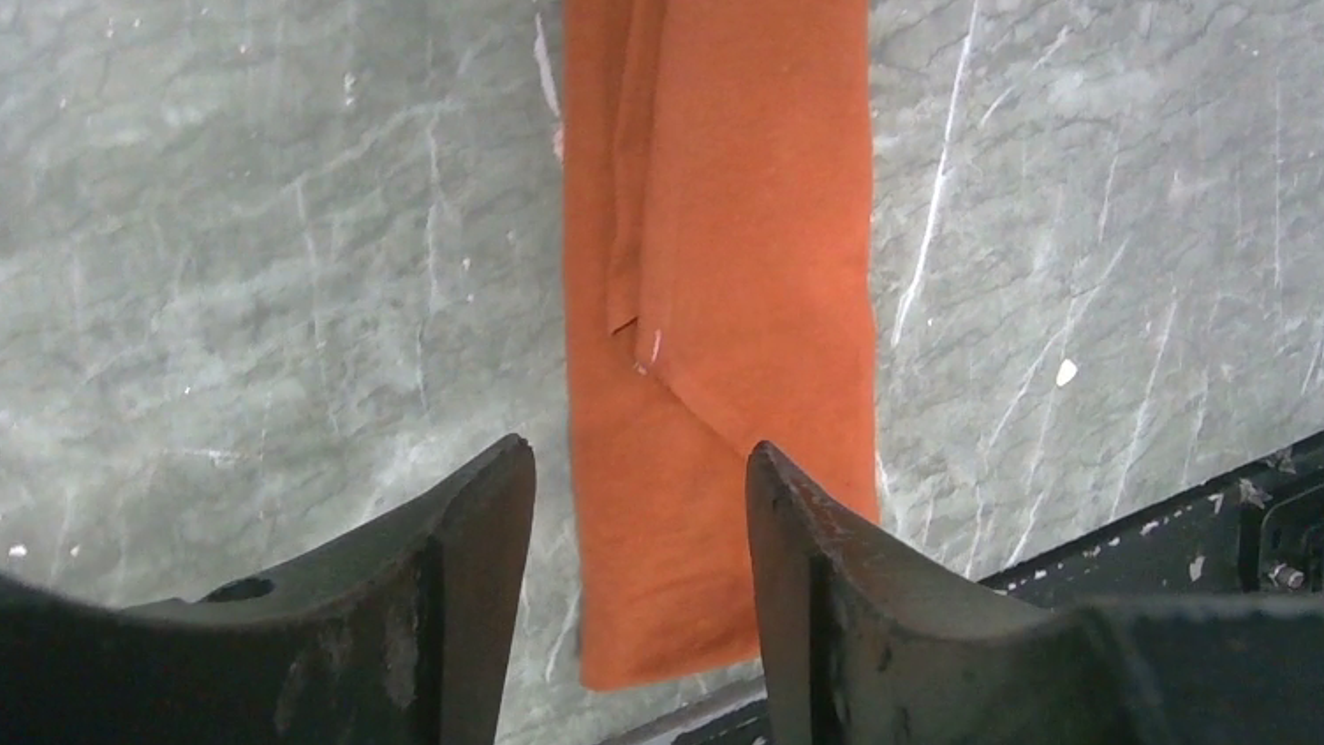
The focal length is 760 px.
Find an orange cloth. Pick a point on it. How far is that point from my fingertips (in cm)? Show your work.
Where the fingertips would meet: pixel (637, 450), depth ≈ 14.9 cm
Orange cloth: pixel (719, 140), depth ≈ 20.5 cm
Ahead = object depth − fingertip depth = 20.5 − 14.9 = 5.6 cm
Right of the fingertips ≈ 2.0 cm
Down from the fingertips ≈ -7.7 cm
Total distance = √(ahead² + right² + down²) = √(5.6² + 2.0² + (-7.7)²) = 9.7 cm
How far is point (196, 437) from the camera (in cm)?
18.7
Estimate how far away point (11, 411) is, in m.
0.17
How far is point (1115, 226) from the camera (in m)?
0.28
